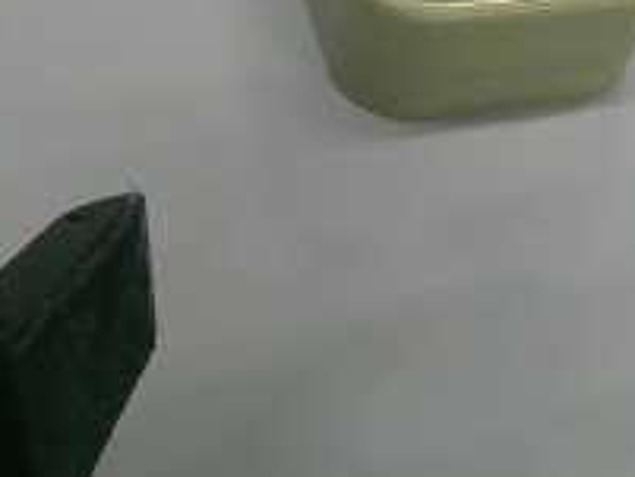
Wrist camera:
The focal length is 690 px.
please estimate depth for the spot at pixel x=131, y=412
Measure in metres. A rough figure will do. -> 0.13 metres
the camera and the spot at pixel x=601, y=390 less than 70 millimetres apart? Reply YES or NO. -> NO
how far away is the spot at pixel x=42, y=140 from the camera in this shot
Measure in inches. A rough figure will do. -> 6 inches
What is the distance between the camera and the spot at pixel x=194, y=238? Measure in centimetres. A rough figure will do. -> 15 centimetres
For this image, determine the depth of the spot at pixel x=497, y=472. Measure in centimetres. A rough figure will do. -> 13 centimetres
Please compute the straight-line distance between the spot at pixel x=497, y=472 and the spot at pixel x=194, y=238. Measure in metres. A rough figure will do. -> 0.08 metres
